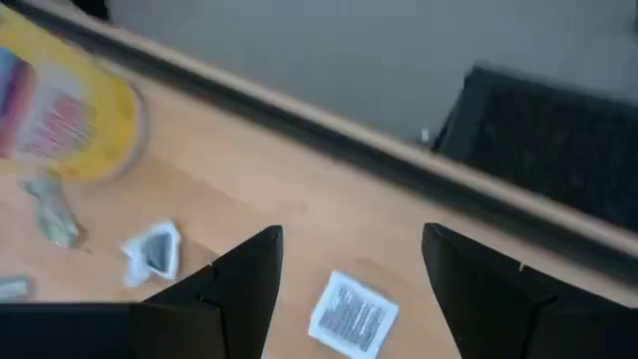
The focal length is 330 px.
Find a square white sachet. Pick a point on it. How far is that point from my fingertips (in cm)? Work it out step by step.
Where the fingertips would meet: pixel (352, 236), depth ≈ 10.9 cm
Square white sachet: pixel (351, 314), depth ≈ 23.2 cm
Ahead = object depth - fingertip depth = 23.2 - 10.9 = 12.3 cm
Right of the fingertips ≈ 1.1 cm
Down from the fingertips ≈ 7.7 cm
Straight-line distance = sqrt(ahead^2 + right^2 + down^2) = sqrt(12.3^2 + 1.1^2 + 7.7^2) = 14.6 cm
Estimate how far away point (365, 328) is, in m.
0.23
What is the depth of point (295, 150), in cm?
26.4
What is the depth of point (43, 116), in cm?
20.9
